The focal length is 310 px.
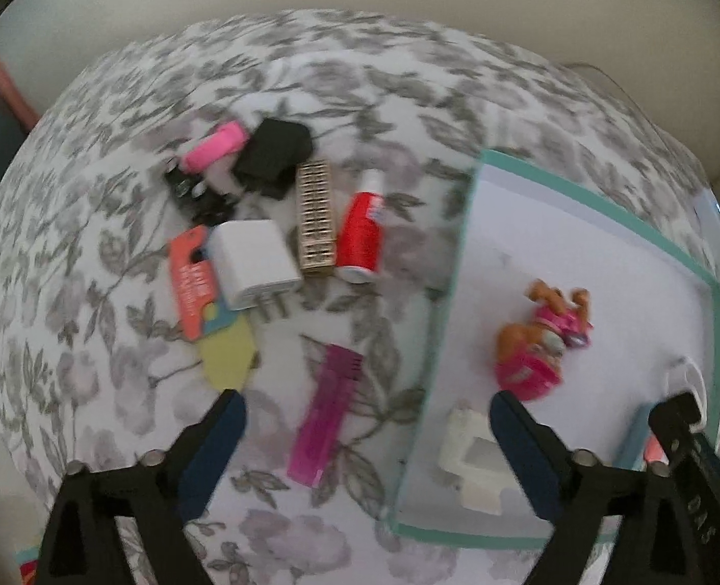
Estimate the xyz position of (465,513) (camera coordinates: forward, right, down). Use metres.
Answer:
(0.143, 0.061, 0.129)

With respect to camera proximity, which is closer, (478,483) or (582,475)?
(582,475)

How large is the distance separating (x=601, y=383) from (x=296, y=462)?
0.662ft

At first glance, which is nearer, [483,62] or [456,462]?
[456,462]

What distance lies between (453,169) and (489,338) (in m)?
0.124

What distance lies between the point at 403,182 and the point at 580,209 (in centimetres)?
13.7

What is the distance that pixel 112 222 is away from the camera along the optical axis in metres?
0.209

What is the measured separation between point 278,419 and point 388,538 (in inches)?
3.84

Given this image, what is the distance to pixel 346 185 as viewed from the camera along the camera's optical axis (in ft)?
0.682

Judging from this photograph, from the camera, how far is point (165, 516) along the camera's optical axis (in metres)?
0.045

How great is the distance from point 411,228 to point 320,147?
9.5 centimetres

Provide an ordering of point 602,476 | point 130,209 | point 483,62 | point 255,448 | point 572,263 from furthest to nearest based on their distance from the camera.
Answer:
point 483,62 > point 130,209 > point 572,263 > point 255,448 > point 602,476

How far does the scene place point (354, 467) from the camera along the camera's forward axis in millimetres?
156

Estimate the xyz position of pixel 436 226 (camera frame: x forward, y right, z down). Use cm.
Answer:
(19.8, 4.9, -4.3)

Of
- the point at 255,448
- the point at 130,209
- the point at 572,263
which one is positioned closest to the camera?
the point at 255,448

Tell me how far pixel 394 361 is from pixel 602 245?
0.187 metres

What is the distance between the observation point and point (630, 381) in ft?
0.518

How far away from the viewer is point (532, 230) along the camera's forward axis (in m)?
0.192

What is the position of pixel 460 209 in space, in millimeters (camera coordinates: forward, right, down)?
(201, 68, -57)

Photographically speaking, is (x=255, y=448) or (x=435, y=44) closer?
(x=255, y=448)

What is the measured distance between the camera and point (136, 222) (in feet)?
0.682

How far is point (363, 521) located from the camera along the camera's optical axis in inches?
5.71

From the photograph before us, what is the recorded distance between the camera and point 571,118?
0.768 ft
